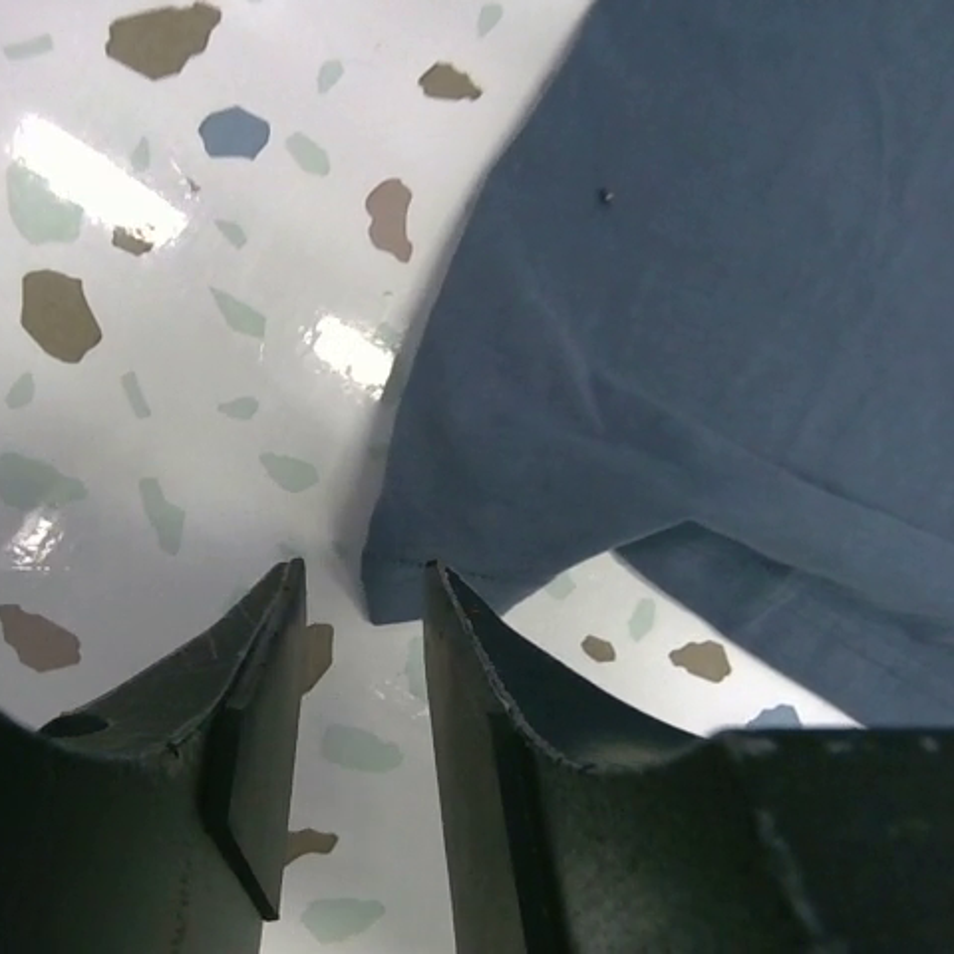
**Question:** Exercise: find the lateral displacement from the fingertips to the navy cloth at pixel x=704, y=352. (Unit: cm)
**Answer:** To line the gripper up with the navy cloth, it needs to move 9.0 cm right.

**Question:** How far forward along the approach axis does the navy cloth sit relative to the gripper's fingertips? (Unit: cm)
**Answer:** Moving straight along its axis, the tool tip reaches the level of the navy cloth after 7.8 cm.

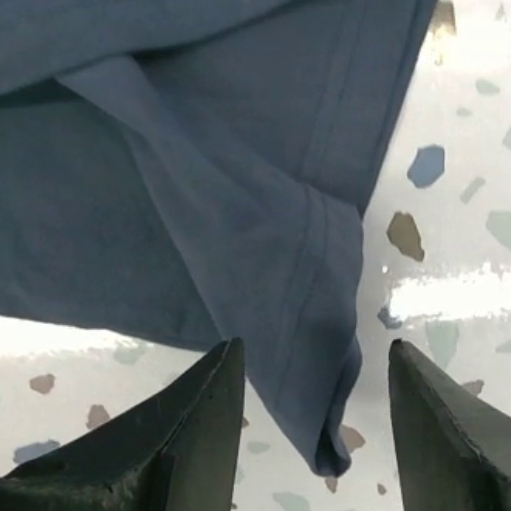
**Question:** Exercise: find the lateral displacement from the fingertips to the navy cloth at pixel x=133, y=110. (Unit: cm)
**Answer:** To line the gripper up with the navy cloth, it needs to move 5.4 cm left.

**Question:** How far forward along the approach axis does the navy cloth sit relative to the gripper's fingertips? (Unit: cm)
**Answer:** Moving straight along its axis, the tool tip reaches the level of the navy cloth after 7.3 cm.

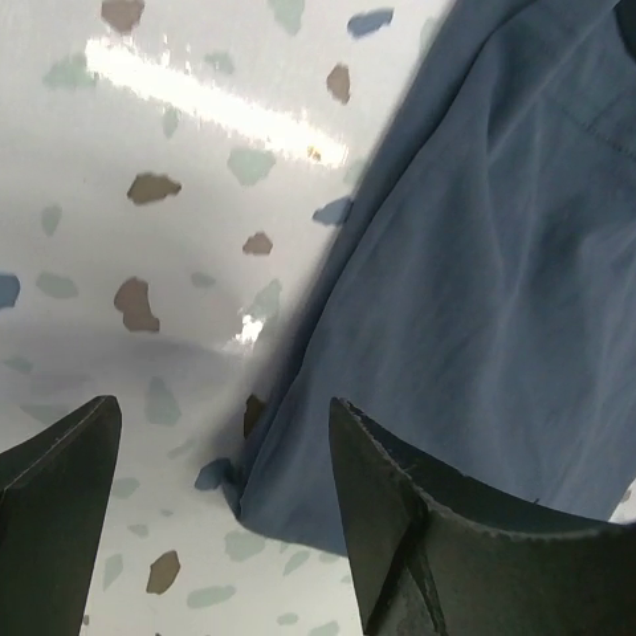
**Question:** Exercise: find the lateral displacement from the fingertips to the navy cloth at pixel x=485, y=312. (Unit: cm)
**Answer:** To line the gripper up with the navy cloth, it needs to move 9.8 cm right.

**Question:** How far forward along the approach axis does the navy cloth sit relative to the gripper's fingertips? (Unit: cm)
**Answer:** Moving straight along its axis, the tool tip reaches the level of the navy cloth after 5.3 cm.

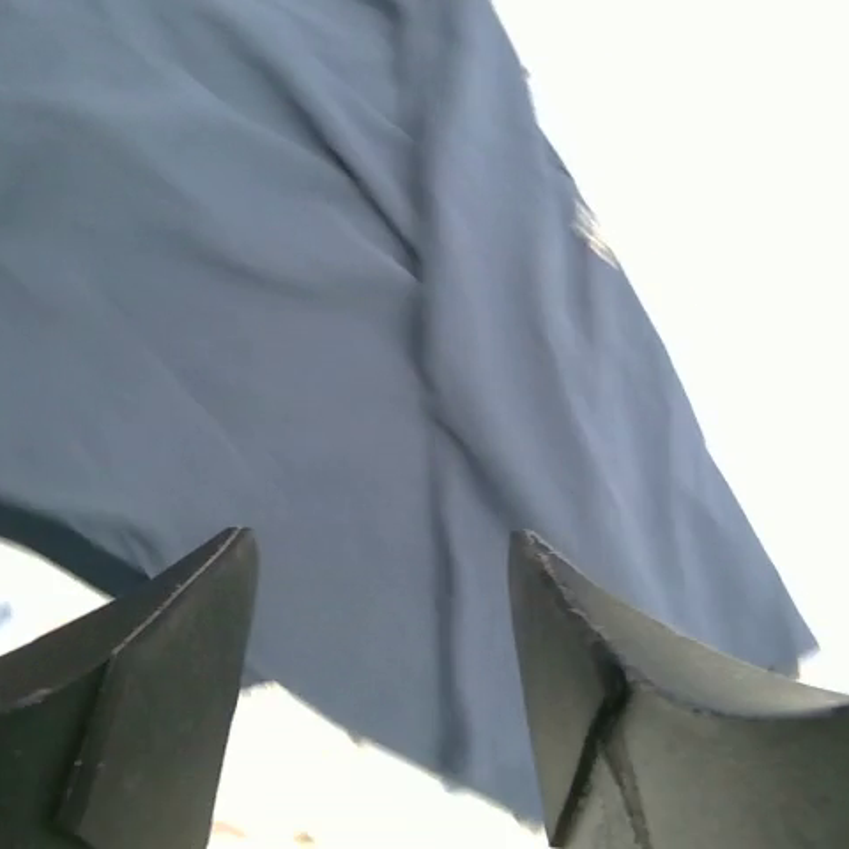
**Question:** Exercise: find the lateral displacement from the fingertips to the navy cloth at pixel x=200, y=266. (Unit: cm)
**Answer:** To line the gripper up with the navy cloth, it needs to move 8.1 cm left.

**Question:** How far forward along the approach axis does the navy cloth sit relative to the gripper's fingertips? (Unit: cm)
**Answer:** Moving straight along its axis, the tool tip reaches the level of the navy cloth after 16.2 cm.

